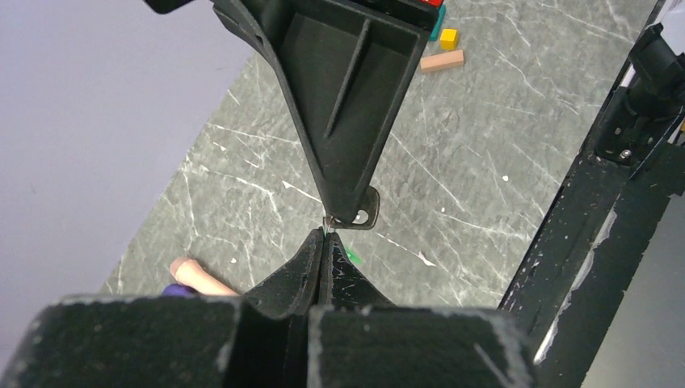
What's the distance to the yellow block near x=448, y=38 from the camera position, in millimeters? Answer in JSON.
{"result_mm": 626}

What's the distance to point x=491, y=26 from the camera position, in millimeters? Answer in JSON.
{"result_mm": 628}

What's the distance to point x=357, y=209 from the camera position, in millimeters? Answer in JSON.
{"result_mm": 148}

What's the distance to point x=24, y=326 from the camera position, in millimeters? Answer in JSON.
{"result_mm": 684}

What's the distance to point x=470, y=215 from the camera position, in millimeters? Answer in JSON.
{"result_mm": 543}

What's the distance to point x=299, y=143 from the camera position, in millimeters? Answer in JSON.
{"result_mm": 700}

